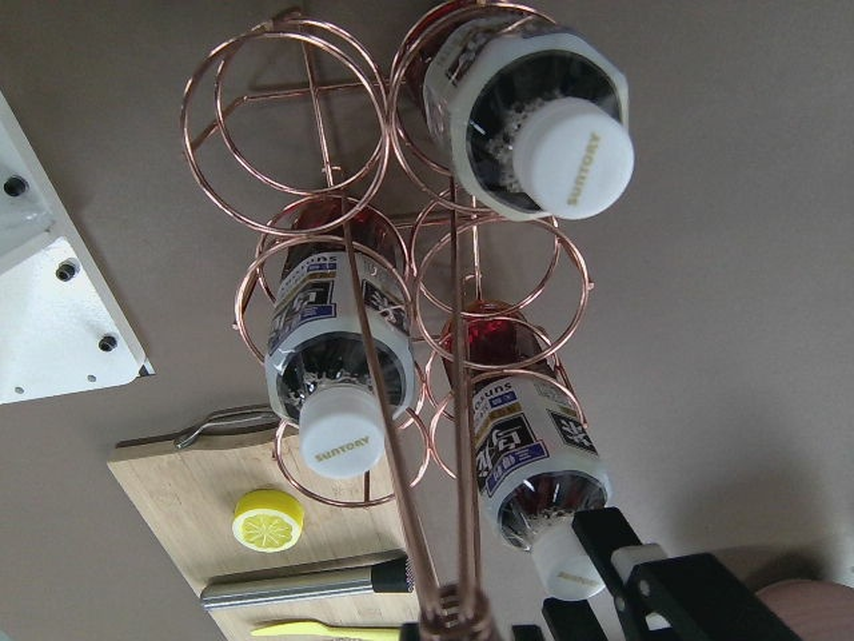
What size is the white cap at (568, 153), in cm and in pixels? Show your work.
Physical size ≈ 3.4 cm
Opposite edges: (530, 115), (614, 199)
Size in the image = √((614 − 530)² + (199 − 115)²) = 119 px
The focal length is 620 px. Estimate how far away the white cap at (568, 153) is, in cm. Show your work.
Depth = focal length × physical size ÷ size in the image = 620 × 3.4 ÷ 119 = 17.7 cm
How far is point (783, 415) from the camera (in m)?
0.515
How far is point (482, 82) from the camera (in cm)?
20.1
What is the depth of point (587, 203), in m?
0.181
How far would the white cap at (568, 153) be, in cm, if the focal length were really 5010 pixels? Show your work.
Depth = focal length × physical size ÷ size in the image = 5010 × 3.4 ÷ 119 = 143.1 cm
